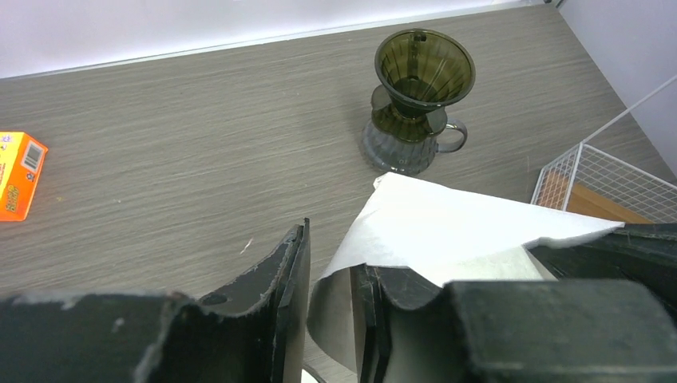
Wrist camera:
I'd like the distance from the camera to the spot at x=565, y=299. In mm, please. 33
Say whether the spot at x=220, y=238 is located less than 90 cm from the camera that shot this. Yep.
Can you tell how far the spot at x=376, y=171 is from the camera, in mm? 499
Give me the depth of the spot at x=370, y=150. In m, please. 0.477
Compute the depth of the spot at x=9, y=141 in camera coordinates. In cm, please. 41.5
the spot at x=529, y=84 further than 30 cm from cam Yep.
